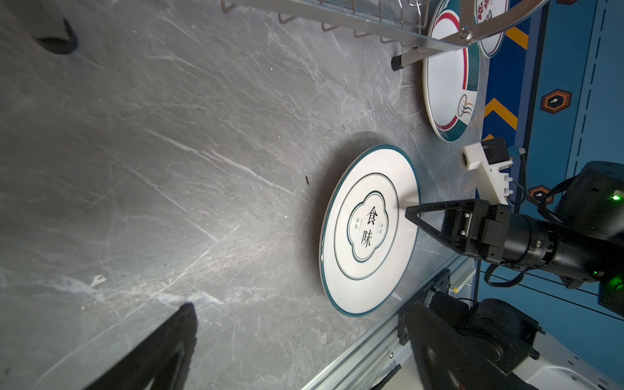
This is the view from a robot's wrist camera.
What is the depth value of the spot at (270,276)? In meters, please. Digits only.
0.210
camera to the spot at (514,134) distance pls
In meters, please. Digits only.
0.530
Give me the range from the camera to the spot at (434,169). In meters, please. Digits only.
0.395
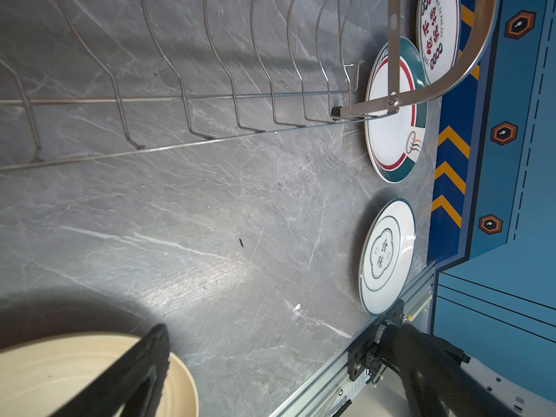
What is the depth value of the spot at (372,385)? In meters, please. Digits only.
0.498
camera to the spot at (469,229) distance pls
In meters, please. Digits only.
0.579
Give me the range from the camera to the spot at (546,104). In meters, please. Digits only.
0.443
